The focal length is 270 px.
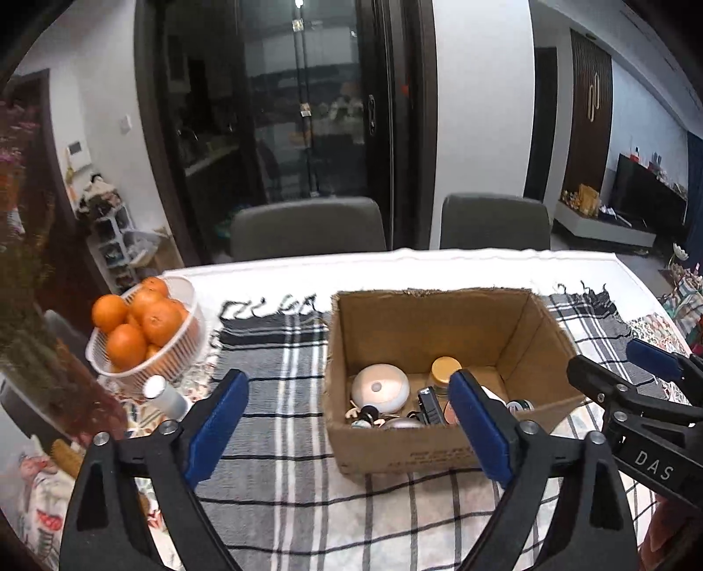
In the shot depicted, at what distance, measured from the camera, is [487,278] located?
52.5 cm

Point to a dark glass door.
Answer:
(281,110)

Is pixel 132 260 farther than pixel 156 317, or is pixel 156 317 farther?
pixel 132 260

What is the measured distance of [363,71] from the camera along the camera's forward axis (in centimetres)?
99.9

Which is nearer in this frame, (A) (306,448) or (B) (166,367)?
(A) (306,448)

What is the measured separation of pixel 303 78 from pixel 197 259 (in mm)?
1300

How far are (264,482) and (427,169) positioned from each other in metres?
1.420

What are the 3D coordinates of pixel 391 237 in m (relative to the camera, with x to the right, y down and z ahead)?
(0.269, -0.386, 1.659)

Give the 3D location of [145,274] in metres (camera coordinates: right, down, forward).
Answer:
(-1.264, -0.150, 1.335)

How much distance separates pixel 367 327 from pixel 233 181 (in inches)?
73.95

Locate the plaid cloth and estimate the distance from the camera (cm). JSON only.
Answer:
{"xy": [281, 352], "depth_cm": 41.3}

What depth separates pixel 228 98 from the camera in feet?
3.959

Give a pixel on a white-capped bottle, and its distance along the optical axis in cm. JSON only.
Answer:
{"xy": [165, 395], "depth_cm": 28.3}

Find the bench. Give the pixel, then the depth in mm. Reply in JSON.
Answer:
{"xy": [440, 259], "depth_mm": 586}

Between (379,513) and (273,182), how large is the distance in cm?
154.6

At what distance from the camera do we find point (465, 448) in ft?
0.651

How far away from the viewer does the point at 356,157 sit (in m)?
1.319

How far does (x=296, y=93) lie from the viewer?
1.061 meters

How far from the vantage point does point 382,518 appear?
8.69 inches

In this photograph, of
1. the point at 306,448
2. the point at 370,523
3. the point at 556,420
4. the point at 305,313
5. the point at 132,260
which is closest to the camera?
the point at 556,420

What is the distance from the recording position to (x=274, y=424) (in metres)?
0.319
